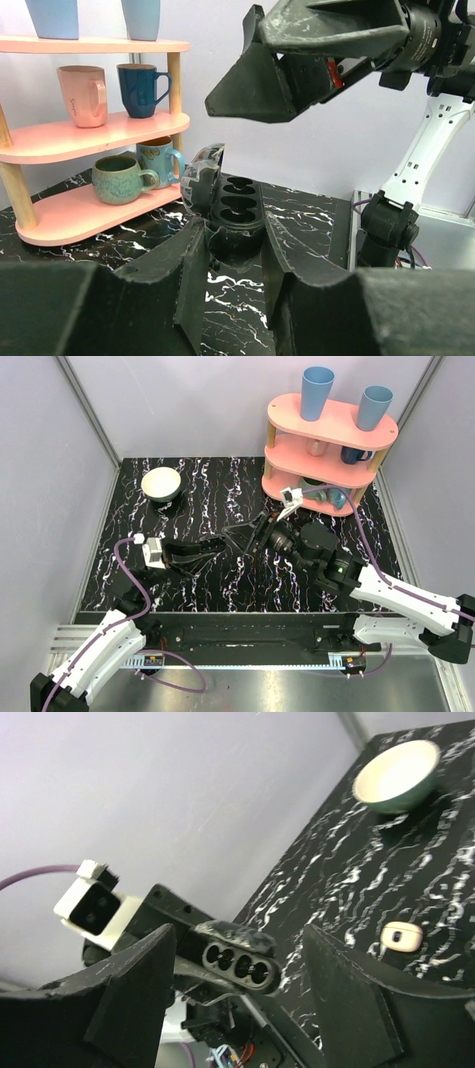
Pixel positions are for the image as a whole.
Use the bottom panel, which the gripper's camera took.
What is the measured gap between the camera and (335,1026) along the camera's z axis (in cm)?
9.6

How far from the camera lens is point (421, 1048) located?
0.055m

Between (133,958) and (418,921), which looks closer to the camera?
(133,958)

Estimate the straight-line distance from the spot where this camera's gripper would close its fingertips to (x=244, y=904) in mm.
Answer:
652

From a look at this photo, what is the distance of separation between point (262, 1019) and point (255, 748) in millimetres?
609

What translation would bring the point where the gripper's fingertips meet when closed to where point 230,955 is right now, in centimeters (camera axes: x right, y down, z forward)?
(-0.6, 2.6, 6.4)

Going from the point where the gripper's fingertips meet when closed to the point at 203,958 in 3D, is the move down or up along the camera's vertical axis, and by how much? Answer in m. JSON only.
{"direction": "down", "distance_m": 0.031}

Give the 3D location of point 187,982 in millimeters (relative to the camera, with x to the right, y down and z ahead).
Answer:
(-47, 81, 260)

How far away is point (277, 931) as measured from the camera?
2.136 feet

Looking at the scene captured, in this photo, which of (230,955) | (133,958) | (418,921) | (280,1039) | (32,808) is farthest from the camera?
(32,808)

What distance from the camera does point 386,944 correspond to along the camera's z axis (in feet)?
1.490

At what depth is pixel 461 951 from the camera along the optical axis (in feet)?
1.298

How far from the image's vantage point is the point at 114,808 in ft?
2.012

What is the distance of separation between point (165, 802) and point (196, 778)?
92 mm

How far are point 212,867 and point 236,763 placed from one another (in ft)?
0.852

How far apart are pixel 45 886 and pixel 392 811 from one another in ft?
2.409

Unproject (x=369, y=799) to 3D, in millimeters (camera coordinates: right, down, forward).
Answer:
(268, -193, 597)

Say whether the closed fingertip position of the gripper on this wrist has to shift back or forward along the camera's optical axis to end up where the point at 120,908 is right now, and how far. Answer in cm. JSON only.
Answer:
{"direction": "forward", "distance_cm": 12.4}

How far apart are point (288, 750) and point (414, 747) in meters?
0.293

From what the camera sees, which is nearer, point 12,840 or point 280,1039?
point 280,1039

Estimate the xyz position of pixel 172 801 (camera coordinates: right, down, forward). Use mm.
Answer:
(-154, -207, 659)

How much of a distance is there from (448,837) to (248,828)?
17.21 inches

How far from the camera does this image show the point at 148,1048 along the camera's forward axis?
0.344 ft

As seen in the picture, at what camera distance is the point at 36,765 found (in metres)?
0.531

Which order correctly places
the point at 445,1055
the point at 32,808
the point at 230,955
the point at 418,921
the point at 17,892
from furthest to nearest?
the point at 17,892 > the point at 32,808 > the point at 418,921 > the point at 230,955 > the point at 445,1055

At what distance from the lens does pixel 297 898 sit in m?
0.664

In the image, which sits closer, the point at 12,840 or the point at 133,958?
the point at 133,958
